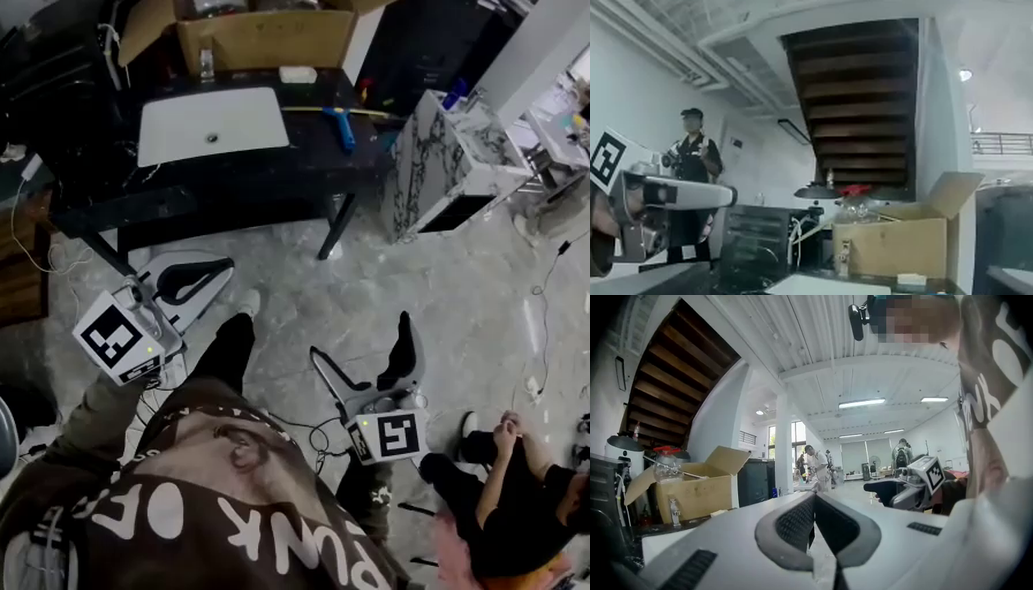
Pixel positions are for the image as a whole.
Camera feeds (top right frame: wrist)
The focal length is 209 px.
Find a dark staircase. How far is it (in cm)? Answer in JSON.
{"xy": [856, 90], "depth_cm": 216.6}
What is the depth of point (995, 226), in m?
1.090
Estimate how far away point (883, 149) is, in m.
2.680
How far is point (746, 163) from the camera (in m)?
3.331
